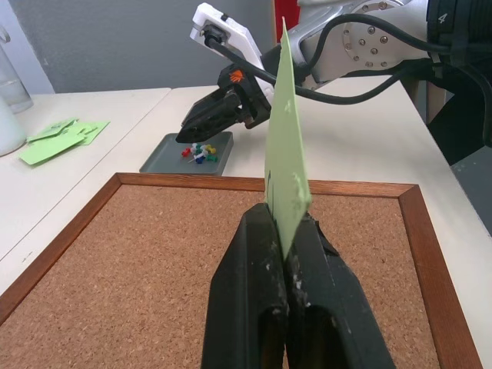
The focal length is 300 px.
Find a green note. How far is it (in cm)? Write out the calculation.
Pixel: (55, 128)
Opposite edges: (30, 141), (77, 118)
Size in pixels = √((77 − 30)² + (141 − 118)²) = 52 px
Physical size ≈ 8.7 cm
Depth = focal length × physical size / size in pixels = 300 × 8.7 / 52 = 50.2 cm
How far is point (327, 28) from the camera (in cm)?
23.6
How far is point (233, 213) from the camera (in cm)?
25.4
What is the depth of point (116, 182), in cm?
31.2
